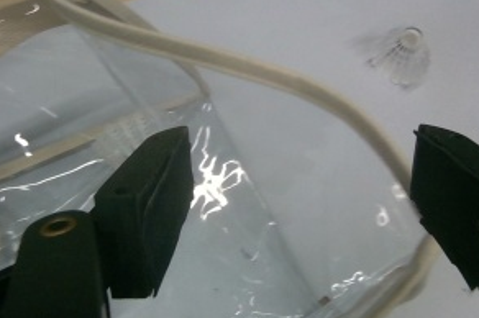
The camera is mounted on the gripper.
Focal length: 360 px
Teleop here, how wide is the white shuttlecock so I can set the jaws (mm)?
66
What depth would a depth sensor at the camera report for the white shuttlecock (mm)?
436
